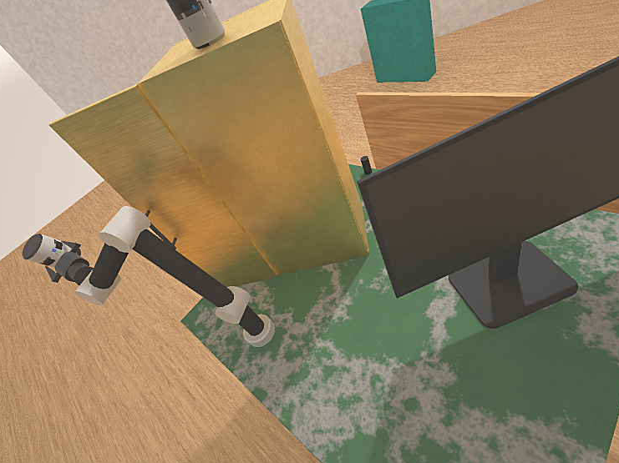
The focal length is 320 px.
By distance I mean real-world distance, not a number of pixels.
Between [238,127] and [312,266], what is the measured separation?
0.492m

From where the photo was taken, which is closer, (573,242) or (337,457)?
(337,457)

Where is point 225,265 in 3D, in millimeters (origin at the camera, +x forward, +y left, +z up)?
(993, 256, -105)

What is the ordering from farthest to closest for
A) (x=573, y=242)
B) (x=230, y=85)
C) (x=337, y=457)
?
(x=573, y=242)
(x=337, y=457)
(x=230, y=85)

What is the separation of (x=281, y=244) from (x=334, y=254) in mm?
162

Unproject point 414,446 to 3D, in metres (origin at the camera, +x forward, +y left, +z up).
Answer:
(0.623, -0.200, -0.411)

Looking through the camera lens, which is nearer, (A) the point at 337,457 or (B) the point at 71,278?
(A) the point at 337,457

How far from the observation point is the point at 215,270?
3.317 feet

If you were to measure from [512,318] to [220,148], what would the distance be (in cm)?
73.0

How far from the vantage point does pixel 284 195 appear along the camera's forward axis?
801 mm

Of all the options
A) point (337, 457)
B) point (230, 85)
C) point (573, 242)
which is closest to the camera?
point (230, 85)

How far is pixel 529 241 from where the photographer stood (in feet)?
2.671

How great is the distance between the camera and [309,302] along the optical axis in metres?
0.929

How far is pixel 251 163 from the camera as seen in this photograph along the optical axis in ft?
2.411

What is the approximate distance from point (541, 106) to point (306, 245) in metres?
0.622

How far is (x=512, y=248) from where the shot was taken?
68.8 centimetres

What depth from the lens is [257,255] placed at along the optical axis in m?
0.957

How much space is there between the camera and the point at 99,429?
73.11 inches

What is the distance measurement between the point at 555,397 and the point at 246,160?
762mm

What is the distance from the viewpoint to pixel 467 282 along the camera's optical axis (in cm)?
79.1

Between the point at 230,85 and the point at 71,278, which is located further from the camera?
the point at 71,278

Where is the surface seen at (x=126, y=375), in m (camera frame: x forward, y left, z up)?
(2.046, 1.152, -0.909)

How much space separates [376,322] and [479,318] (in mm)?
233
